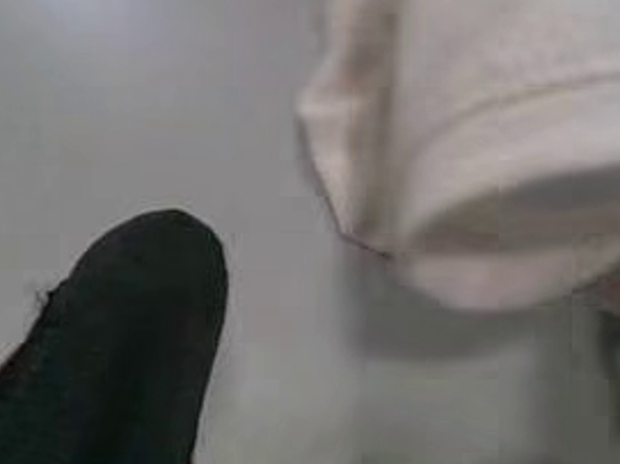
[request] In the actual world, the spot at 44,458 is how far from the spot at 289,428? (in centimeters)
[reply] approx 7.1 cm
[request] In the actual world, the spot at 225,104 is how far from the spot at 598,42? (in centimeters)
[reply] approx 10.2 cm
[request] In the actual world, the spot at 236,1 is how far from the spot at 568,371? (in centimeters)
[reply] approx 11.9 cm
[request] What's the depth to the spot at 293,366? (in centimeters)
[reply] Around 14.0 cm.
